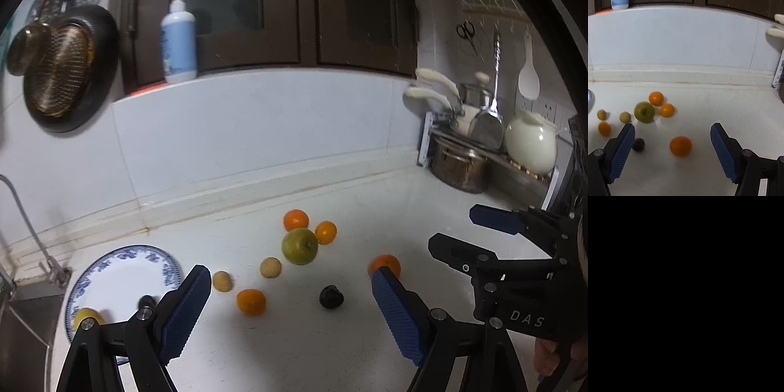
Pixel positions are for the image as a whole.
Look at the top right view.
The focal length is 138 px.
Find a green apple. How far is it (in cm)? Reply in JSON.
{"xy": [644, 112], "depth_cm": 29.7}
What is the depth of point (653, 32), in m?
0.395
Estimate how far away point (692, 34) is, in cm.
39.3
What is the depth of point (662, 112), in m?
0.324
